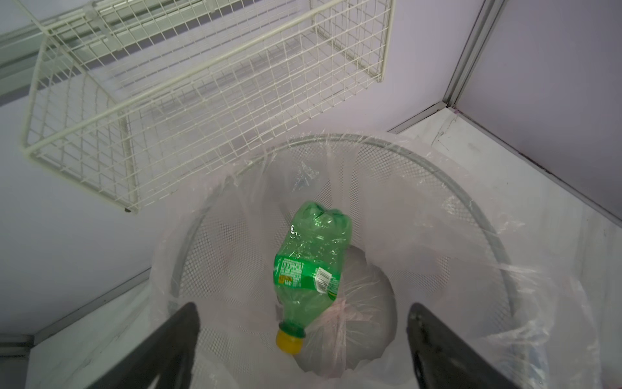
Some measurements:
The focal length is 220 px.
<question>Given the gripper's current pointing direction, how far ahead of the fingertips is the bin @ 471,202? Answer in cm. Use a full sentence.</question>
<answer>The along-axis distance from the fingertips to the bin @ 471,202 works out to 9.1 cm.</answer>
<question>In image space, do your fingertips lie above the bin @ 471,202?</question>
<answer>No.</answer>
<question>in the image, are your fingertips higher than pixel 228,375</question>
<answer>Yes.</answer>
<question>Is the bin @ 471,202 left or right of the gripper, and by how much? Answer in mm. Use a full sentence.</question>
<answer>The left/right gap between the gripper fingers and the bin @ 471,202 measures 137 mm to the right.</answer>
